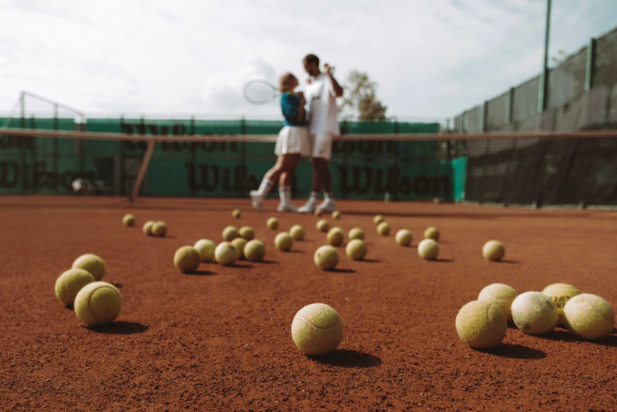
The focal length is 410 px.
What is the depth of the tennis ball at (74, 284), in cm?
74.6
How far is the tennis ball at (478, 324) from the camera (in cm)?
58.7
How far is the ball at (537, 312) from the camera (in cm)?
65.2
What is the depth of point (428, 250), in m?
1.303
